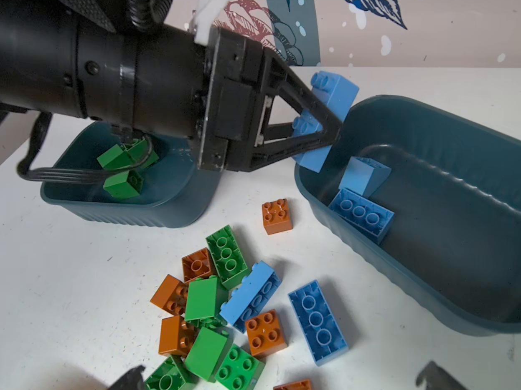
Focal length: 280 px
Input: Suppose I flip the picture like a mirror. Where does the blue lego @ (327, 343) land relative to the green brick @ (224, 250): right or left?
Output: Left.
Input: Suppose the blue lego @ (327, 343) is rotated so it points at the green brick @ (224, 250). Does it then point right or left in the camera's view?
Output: Left.
